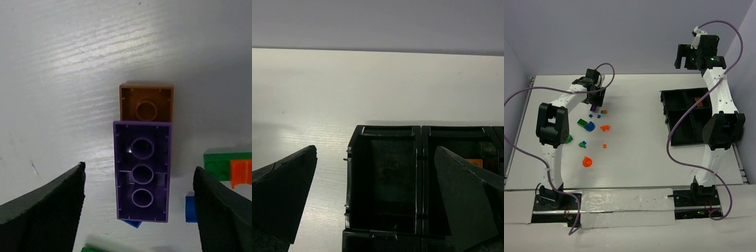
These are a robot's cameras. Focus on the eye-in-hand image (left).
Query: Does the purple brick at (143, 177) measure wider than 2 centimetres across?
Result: yes
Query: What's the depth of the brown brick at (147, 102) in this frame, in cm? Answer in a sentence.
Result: That's 15.9 centimetres.
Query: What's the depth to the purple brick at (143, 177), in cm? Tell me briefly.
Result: Approximately 15.8 centimetres.
